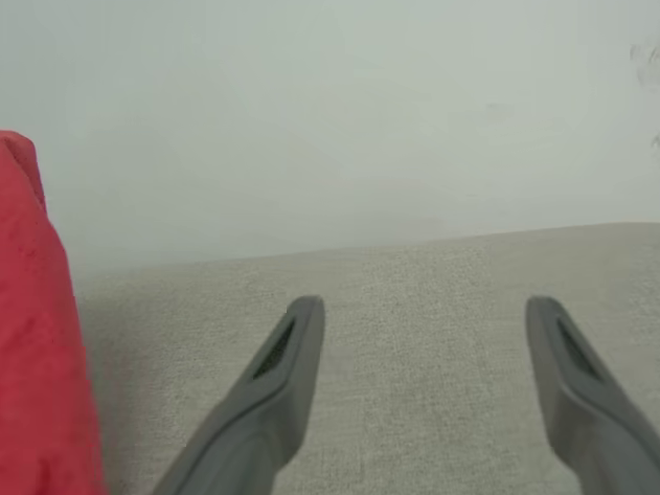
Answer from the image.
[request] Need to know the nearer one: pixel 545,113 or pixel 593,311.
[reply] Pixel 593,311
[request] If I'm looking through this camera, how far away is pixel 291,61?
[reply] 20.7 inches
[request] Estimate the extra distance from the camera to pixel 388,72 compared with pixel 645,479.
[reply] 18.3 inches
